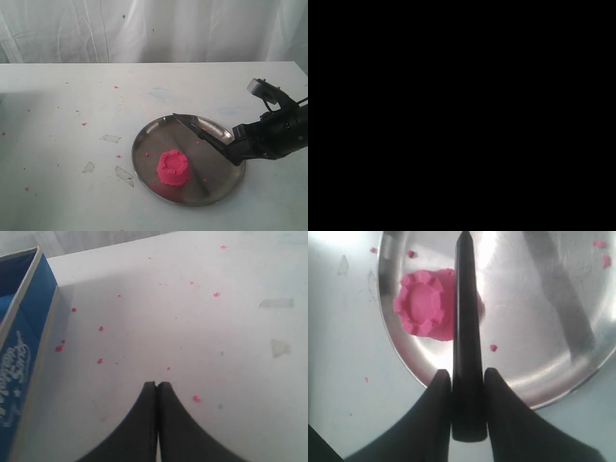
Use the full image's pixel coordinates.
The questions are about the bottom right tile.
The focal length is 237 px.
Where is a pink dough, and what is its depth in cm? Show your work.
Position in the image: (426, 304)
Edges: (423, 270), (423, 336)
Span in pixels = 336 - 270 = 66 px
True span ~ 6.2 cm
Distance = focal length * true span / span in pixels = 237 * 6.2 / 66 = 22.3 cm
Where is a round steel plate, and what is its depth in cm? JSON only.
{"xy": [539, 370], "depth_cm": 20.1}
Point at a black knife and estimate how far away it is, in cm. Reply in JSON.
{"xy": [466, 303], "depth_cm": 12.8}
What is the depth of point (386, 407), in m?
0.320
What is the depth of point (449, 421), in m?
0.095
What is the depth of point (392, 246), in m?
0.286
